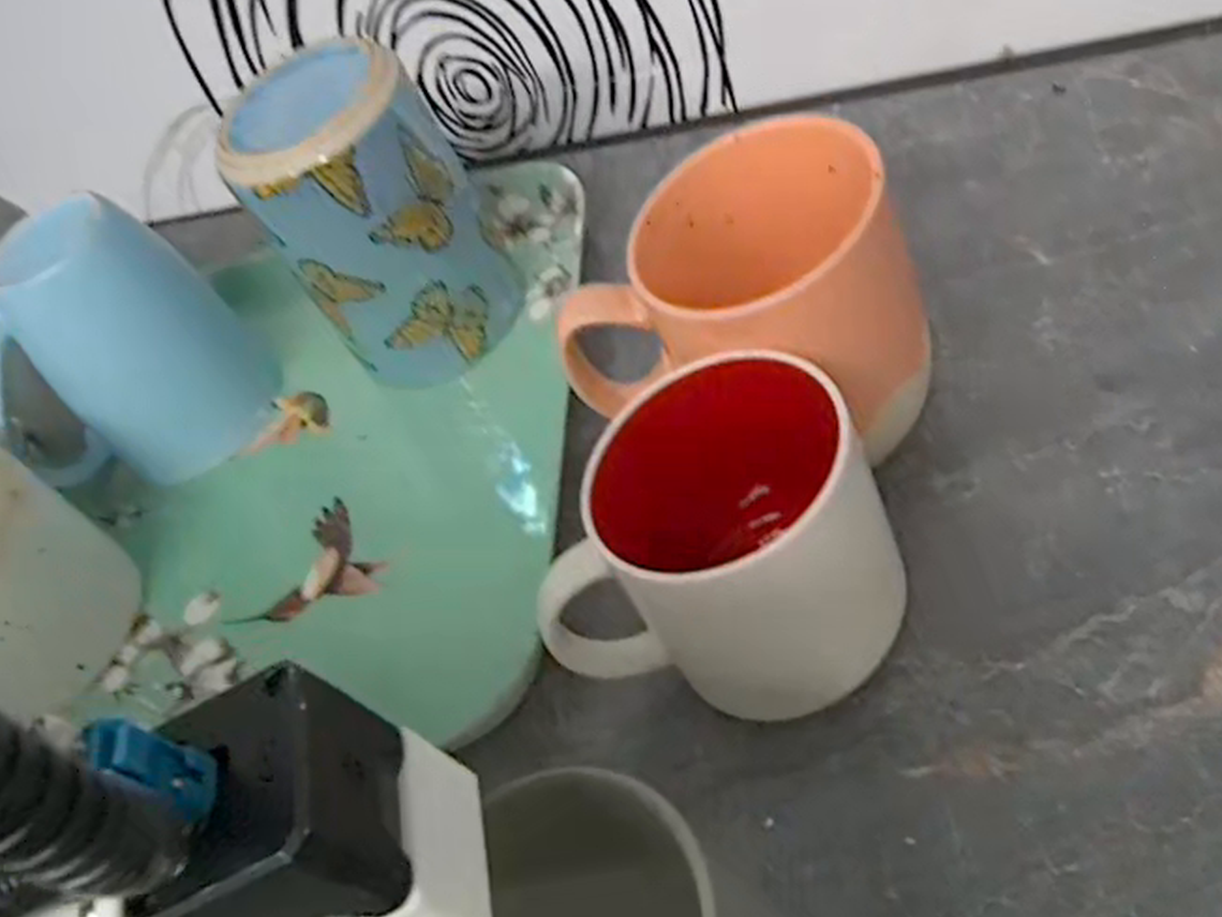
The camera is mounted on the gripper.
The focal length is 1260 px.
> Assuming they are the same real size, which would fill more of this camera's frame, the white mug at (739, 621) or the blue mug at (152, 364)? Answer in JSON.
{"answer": "the white mug"}
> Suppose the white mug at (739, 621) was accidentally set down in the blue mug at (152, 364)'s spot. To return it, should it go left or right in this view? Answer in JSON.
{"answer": "right"}
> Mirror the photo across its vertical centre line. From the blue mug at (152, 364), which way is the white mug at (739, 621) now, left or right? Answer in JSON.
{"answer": "left"}
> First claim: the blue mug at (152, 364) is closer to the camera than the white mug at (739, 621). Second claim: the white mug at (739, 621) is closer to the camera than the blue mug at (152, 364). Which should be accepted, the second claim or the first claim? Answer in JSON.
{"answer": "the second claim"}
